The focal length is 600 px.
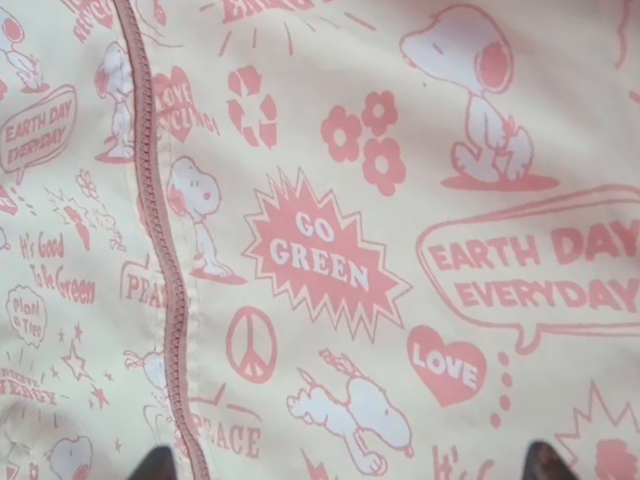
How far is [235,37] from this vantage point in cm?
21.5

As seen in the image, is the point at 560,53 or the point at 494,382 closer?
the point at 560,53

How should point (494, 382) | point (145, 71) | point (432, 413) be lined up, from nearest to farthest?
point (494, 382) → point (432, 413) → point (145, 71)

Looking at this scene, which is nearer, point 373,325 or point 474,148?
point 474,148

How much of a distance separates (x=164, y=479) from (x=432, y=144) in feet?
0.366

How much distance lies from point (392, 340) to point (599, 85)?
110 millimetres

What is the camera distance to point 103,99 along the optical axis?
290 mm

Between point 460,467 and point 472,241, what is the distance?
0.250 ft

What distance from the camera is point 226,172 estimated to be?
0.250m

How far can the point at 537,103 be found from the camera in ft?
0.482

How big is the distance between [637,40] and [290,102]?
11.4 cm

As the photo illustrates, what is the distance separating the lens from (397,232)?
0.192 metres

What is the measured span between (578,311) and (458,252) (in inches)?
1.44

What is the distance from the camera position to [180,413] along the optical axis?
308 mm

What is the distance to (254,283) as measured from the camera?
25.7 centimetres

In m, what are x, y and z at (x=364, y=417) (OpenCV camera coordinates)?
(0.017, 0.060, 0.235)

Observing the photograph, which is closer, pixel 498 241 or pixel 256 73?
pixel 498 241

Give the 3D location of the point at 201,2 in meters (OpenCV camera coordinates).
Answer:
(-0.045, -0.085, 0.221)

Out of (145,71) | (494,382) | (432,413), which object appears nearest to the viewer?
(494,382)

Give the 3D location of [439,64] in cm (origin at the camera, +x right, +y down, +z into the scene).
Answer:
(3.3, -4.5, 15.9)

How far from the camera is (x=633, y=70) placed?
12.7 centimetres

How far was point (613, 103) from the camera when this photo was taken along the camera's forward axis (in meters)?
0.134

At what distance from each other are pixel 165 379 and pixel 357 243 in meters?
0.147
